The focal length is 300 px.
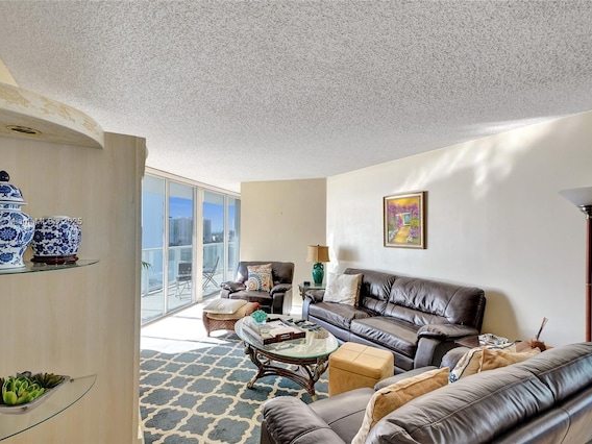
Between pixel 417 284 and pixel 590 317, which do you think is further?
pixel 417 284

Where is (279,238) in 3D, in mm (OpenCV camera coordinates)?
(-347, 328, 6010)

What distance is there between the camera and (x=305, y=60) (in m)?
1.74

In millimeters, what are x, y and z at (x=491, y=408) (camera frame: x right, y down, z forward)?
(675, 646, 1063)

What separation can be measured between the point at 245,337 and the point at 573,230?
3.13m

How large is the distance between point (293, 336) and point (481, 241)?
7.50 ft

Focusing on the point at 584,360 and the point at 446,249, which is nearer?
the point at 584,360

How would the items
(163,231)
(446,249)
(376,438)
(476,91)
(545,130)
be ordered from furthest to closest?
(163,231) > (446,249) > (545,130) > (476,91) > (376,438)

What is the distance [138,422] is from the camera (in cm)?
138

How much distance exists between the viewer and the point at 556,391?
127 centimetres

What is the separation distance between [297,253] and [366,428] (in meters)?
4.69

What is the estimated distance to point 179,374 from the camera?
9.87 ft

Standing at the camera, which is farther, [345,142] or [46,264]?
[345,142]

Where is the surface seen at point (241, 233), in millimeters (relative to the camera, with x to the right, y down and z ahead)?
(-1180, 254, 6235)

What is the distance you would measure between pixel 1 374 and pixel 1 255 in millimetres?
592

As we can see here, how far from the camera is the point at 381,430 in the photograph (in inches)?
37.1

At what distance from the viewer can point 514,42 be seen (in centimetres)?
162

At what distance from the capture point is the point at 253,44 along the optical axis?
5.15ft

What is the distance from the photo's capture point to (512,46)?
1652mm

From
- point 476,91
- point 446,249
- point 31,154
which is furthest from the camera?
point 446,249

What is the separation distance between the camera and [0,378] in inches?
40.5

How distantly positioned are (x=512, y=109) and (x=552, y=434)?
7.72 ft

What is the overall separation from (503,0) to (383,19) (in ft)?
1.62
